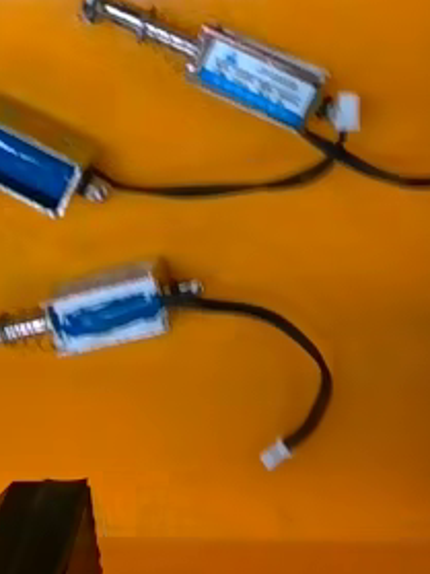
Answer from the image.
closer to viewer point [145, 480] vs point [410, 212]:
point [410, 212]
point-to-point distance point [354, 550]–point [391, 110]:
12.6 cm
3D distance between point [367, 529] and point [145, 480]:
6.3 cm
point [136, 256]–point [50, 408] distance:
5.0 cm
